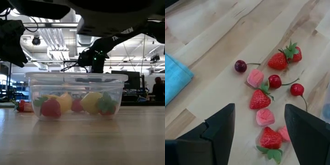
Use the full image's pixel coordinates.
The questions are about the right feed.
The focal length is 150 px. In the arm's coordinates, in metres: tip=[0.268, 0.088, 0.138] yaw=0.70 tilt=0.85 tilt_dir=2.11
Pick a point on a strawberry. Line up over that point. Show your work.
Strawberry: pixel (270, 137)
Going straight down, the gripper lands at: (238, 137)
Gap right in the image ≈ 0.045 m
Gap up in the image ≈ -0.003 m
Image right, in the arm's axes = (cos(yaw), sin(yaw)) = (cos(0.70), sin(0.70)) = (0.765, 0.644)
Image up, in the arm's axes = (-sin(yaw), cos(yaw)) = (-0.644, 0.765)
Move = gap right × image right + gap up × image up = 0.045 × (0.765, 0.644) + (-0.003) × (-0.644, 0.765) = (0.036, 0.027) m
New position = tip + move = (0.268, 0.088) + (0.036, 0.027) = (0.304, 0.115) m
Distance to move = √(0.036² + 0.027²) = 0.045 m
Already lined up (within 0.02 m)? 0.045 ≥ 0.02, so no
